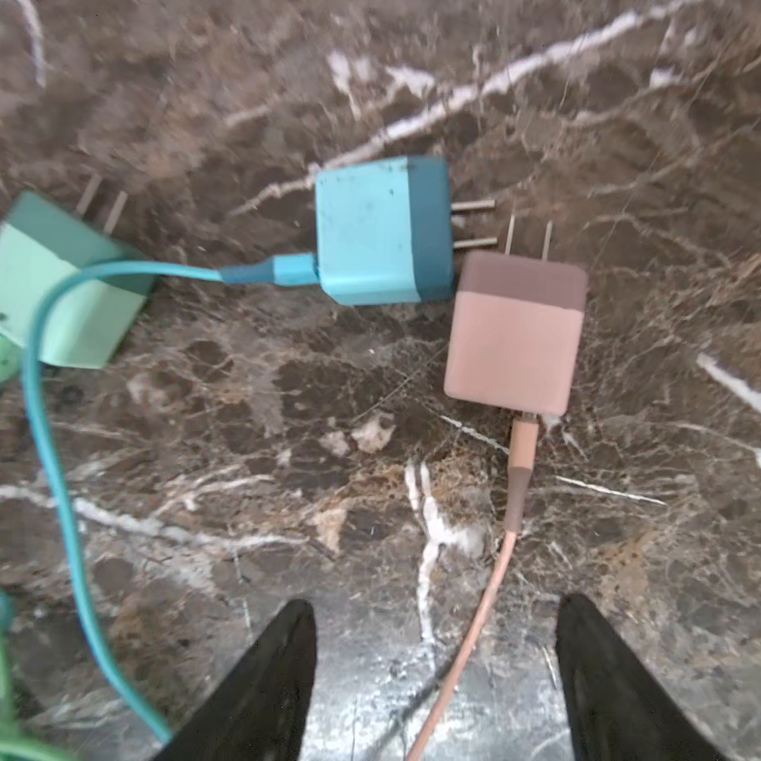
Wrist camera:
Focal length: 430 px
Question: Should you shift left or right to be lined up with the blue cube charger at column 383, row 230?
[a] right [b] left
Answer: b

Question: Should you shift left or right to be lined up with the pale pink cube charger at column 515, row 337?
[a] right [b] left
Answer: a

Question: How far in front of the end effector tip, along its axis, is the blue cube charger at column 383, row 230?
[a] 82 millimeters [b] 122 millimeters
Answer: a

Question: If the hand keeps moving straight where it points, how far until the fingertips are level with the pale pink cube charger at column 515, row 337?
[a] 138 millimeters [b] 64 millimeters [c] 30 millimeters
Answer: b

